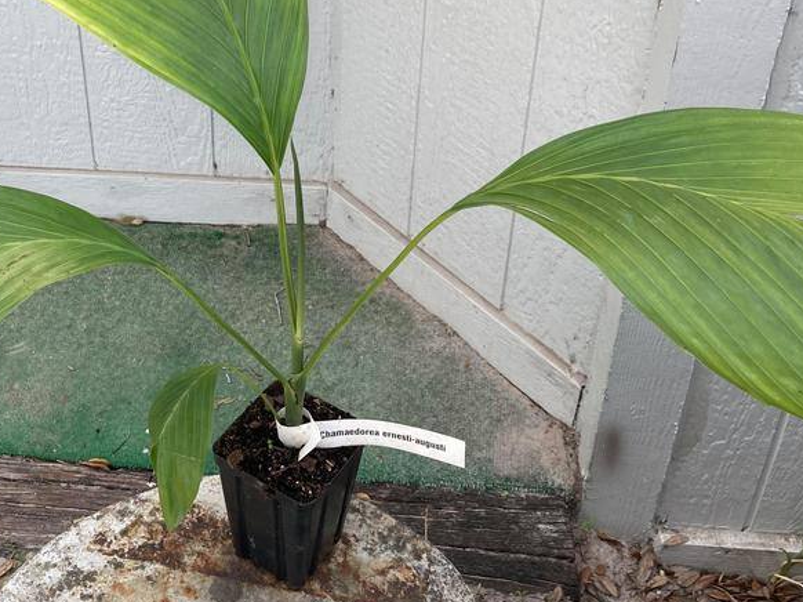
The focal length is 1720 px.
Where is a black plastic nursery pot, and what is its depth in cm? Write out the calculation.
Pixel: (284, 493)
Edges: (262, 401), (301, 586)
Apparent size = √((301 − 262)² + (586 − 401)²) = 189 px
Physical size ≈ 12.3 cm
Distance = focal length × physical size ÷ apparent size = 1720 × 12.3 ÷ 189 = 111.9 cm
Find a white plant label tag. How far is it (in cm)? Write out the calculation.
Pixel: (370, 438)
Edges: (275, 427), (464, 446)
Apparent size = √((464 − 275)² + (446 − 427)²) = 190 px
Physical size ≈ 11.7 cm
Distance = focal length × physical size ÷ apparent size = 1720 × 11.7 ÷ 190 = 105.9 cm
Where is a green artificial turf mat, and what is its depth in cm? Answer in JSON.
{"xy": [156, 334], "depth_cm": 181.7}
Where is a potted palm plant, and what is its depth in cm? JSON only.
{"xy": [236, 43], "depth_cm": 103.3}
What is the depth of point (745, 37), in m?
1.28
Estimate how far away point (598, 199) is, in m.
0.95
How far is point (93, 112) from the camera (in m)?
1.89
